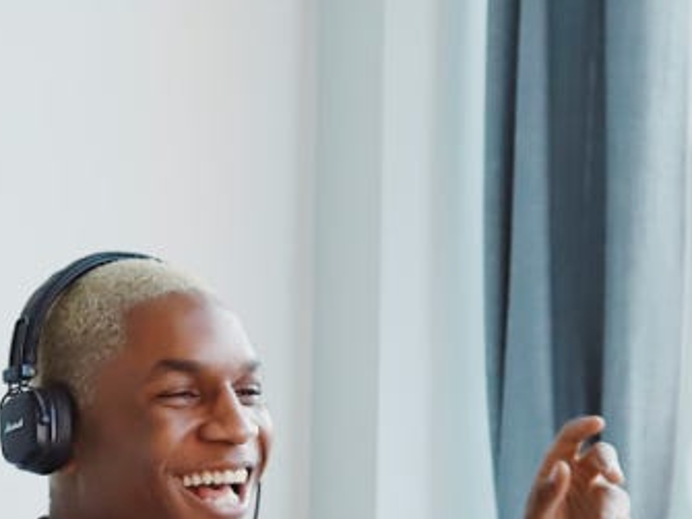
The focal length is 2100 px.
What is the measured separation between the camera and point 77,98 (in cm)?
244

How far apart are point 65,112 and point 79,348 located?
3.31ft

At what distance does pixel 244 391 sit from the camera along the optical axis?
4.91 ft

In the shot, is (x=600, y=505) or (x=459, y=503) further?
(x=459, y=503)

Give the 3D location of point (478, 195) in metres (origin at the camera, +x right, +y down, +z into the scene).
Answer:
(0.17, -0.08, 2.77)

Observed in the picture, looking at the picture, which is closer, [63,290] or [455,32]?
[63,290]

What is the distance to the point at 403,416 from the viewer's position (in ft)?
8.96

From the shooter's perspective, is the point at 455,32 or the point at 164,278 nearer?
the point at 164,278

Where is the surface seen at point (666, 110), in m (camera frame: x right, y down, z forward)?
(0.39, -0.18, 2.55)

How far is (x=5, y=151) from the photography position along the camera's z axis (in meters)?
2.34

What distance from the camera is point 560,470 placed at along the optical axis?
1605 millimetres

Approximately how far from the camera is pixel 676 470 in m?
2.70

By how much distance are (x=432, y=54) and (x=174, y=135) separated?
39cm

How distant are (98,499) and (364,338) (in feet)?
4.28

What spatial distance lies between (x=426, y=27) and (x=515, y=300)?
1.31ft

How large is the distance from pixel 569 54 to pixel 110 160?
1.91 ft

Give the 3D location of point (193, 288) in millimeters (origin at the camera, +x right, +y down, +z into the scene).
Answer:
(-108, 20, 1483)

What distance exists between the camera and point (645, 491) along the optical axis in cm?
255

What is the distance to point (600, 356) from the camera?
2576 millimetres

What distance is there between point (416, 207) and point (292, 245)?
0.17 meters

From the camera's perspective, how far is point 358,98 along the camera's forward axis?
2.75 m
